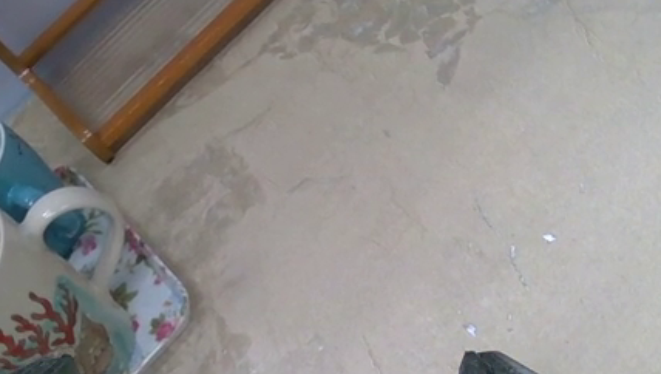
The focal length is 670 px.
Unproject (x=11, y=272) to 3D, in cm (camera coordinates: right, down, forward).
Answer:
(-16.7, 4.5, 33.8)

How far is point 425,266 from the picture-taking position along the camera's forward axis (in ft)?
1.333

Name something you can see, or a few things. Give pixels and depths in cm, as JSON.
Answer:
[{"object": "floral tray", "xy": [161, 305], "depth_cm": 45.4}]

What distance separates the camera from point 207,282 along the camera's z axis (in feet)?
1.493

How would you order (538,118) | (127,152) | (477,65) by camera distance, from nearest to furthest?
(538,118), (477,65), (127,152)

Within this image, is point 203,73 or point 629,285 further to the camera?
point 203,73

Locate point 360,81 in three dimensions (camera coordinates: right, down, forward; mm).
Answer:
(21, -77, 505)

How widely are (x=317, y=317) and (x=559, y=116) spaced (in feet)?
0.652

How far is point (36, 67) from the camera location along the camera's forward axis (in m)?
0.652

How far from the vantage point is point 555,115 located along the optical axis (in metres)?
0.433

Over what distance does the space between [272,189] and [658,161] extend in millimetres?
248

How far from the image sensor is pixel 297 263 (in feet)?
1.439

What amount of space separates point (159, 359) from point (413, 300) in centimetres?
17.6

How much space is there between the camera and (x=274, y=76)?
0.539 m

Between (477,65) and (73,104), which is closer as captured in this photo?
(477,65)

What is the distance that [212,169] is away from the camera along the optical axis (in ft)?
1.670

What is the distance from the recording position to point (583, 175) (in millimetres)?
405

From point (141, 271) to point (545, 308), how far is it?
28.0 centimetres
